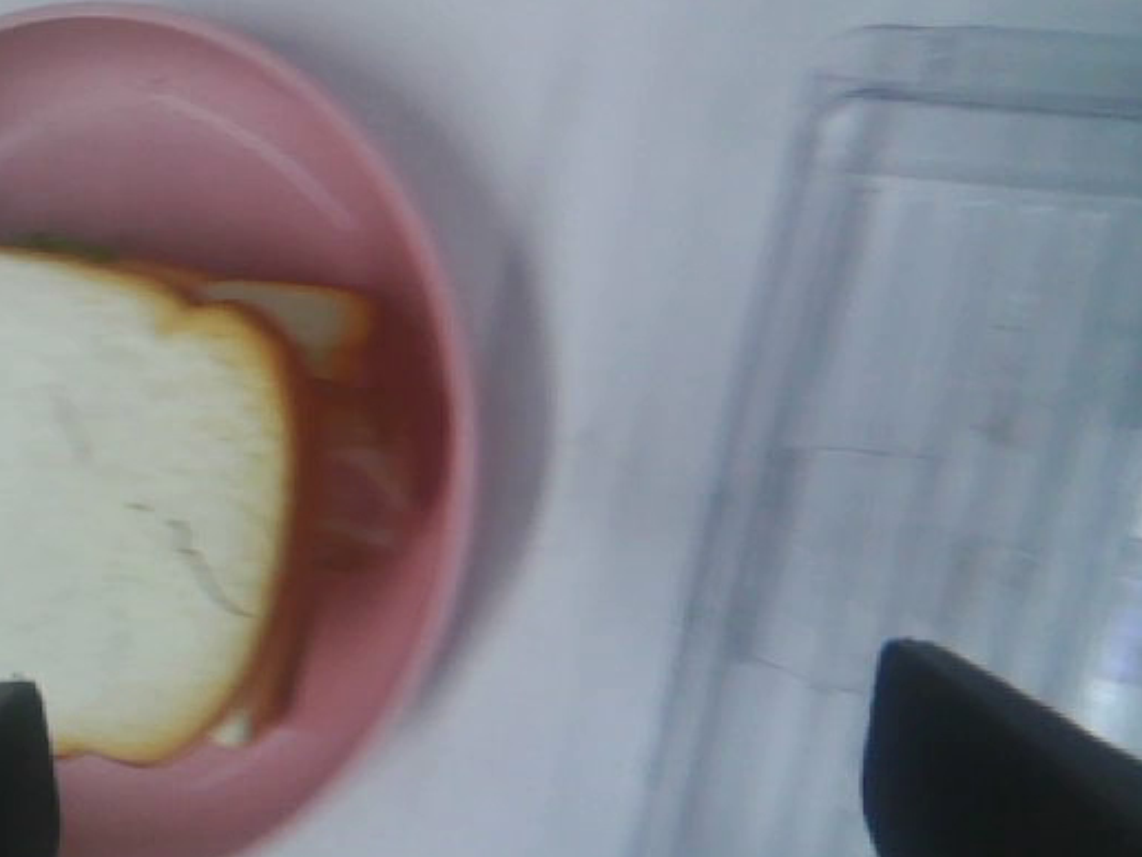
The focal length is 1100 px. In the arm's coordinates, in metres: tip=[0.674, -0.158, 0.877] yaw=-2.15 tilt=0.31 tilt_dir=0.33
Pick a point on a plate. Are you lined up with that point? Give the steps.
Plate: at (140, 129)
Spot straight below the gripper: (572, 483)
Offset right in the picture ~ -0.111 m
Offset up in the picture ~ 0.082 m
Picture right, in the arm's axes = (cos(yaw), sin(yaw)) = (cos(-2.15), sin(-2.15)) = (-0.547, -0.837)
Picture up, in the arm's axes = (-sin(yaw), cos(yaw)) = (0.837, -0.547)
Move = offset right * picture right + offset up * picture up = -0.111 * (-0.547, -0.837) + 0.082 * (0.837, -0.547) = (0.129, 0.048) m
New position = tip + move = (0.674, -0.158) + (0.129, 0.048) = (0.803, -0.110) m
Distance to move = sqrt(0.129**2 + 0.048**2) = 0.138 m
Lined up (within 0.02 m)? 0.138 >= 0.02, so no
